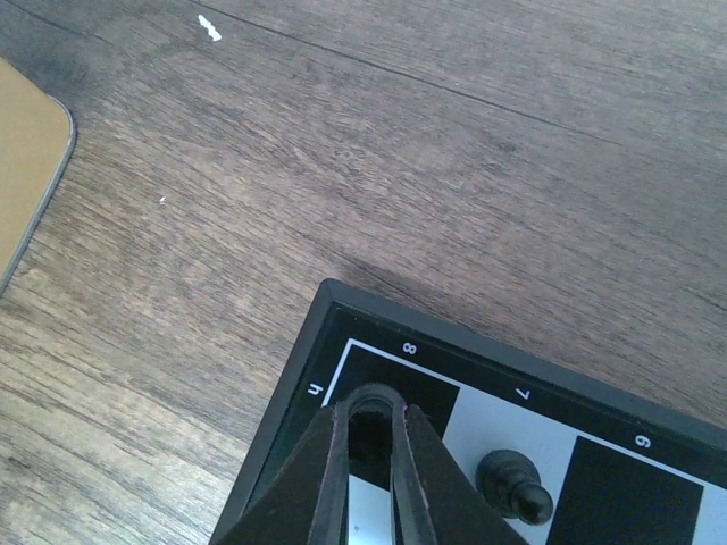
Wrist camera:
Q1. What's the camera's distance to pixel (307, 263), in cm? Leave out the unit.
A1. 14.6

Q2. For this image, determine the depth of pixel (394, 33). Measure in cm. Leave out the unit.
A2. 16.5

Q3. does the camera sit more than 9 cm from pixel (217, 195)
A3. Yes

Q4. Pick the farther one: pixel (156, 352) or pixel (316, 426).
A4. pixel (156, 352)

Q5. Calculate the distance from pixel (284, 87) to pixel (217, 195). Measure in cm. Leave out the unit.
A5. 4.7

